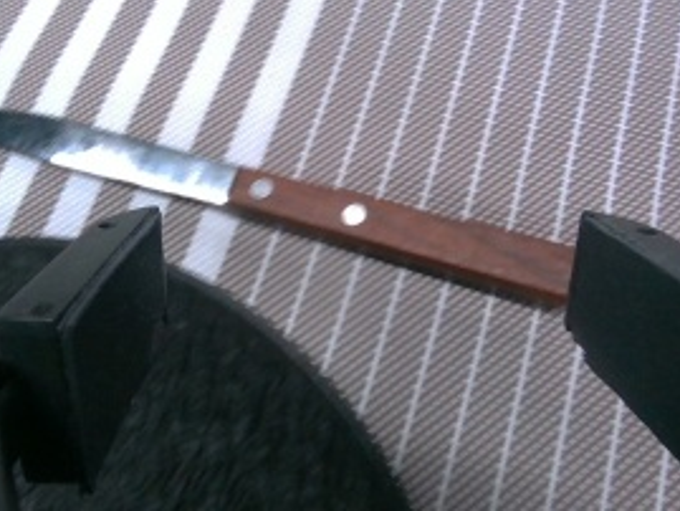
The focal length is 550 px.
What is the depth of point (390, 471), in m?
0.120
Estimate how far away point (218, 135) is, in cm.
17.3
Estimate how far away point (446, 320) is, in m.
0.152
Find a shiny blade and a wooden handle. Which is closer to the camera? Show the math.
Shiny blade: pixel (102, 153), depth ~ 17.3 cm
Wooden handle: pixel (511, 264), depth ~ 14.5 cm
Comparison: 14.5 < 17.3
Answer: wooden handle
